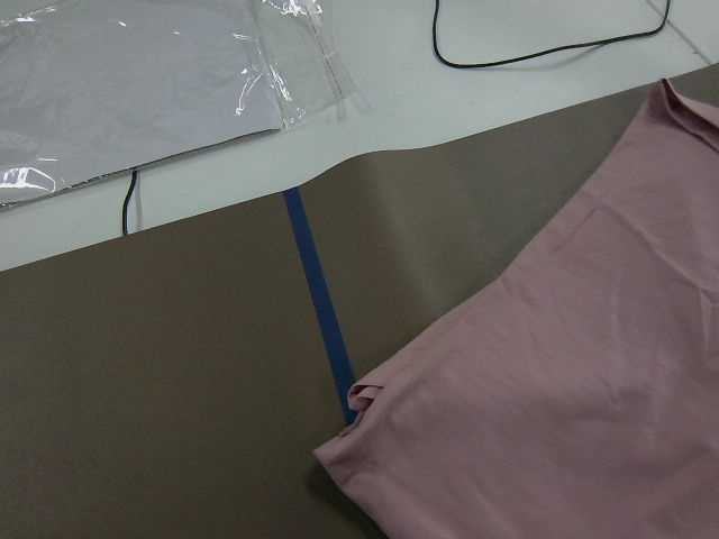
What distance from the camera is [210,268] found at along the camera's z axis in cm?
30.6

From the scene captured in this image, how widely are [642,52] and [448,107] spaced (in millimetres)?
201

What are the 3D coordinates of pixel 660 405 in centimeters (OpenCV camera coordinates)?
(14.1, 6.3, 24.4)

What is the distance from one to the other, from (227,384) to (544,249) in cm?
18.6

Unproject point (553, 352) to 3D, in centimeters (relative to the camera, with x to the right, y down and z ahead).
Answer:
(9.7, 4.0, 26.2)

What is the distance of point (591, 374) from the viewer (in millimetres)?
255

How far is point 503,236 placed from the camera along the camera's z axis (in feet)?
0.977

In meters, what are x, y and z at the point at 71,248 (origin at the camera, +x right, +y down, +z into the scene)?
(-0.250, -0.021, 0.453)

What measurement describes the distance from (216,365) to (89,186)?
30.3cm

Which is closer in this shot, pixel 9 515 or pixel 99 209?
pixel 9 515

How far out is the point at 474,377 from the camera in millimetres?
259

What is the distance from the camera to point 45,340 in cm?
29.3

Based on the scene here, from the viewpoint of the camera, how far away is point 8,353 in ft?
0.957

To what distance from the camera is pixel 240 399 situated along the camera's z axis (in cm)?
26.5

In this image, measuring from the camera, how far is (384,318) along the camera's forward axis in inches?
11.02

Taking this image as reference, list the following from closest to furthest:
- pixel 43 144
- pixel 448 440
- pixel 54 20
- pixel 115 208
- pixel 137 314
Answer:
pixel 448 440 < pixel 137 314 < pixel 115 208 < pixel 43 144 < pixel 54 20

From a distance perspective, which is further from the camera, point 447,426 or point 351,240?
point 351,240

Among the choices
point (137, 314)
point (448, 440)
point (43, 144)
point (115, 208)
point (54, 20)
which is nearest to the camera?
point (448, 440)

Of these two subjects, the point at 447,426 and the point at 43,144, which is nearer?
the point at 447,426

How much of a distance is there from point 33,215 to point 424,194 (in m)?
0.373

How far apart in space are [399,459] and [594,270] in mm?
145

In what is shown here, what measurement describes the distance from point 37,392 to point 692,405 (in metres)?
0.329

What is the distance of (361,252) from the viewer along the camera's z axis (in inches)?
11.87
